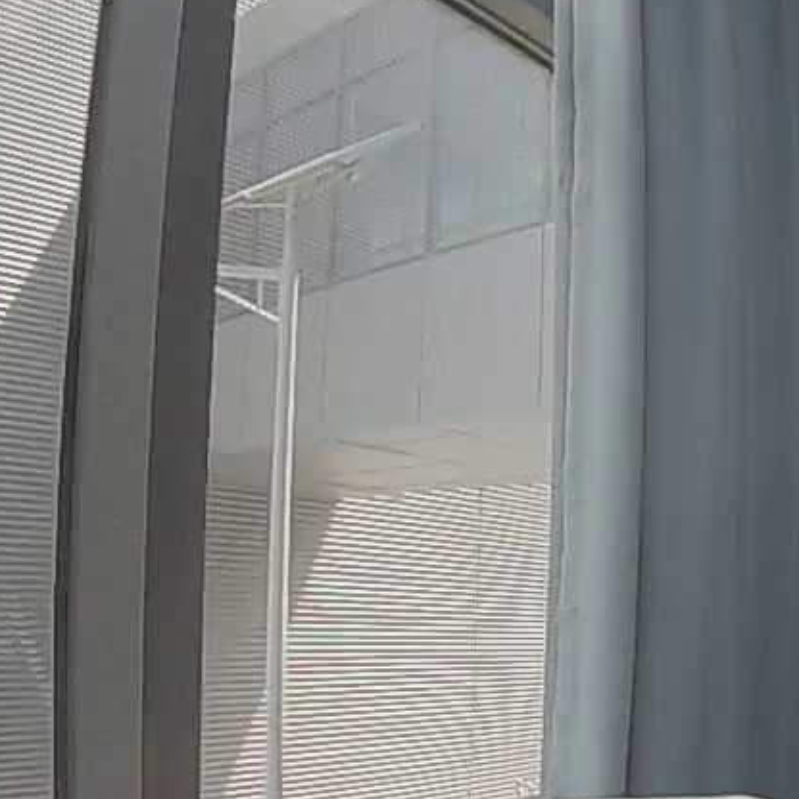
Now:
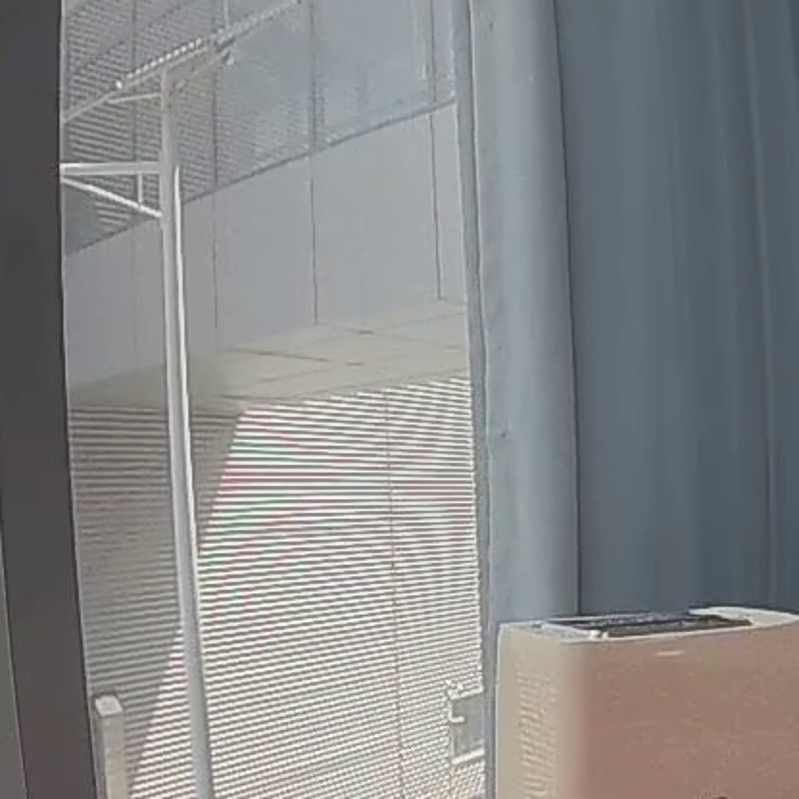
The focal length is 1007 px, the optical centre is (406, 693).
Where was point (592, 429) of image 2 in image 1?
[651, 614]
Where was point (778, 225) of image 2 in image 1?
out of view
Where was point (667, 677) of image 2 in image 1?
out of view
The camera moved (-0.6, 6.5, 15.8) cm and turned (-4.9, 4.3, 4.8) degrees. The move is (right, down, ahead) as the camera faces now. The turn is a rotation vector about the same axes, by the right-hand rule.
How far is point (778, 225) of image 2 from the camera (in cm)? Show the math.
In image 1: out of view, so can't triangulate
Depth ≈ 160.3 cm
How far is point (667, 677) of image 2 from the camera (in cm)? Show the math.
In image 1: out of view, so can't triangulate
Depth ≈ 68.8 cm
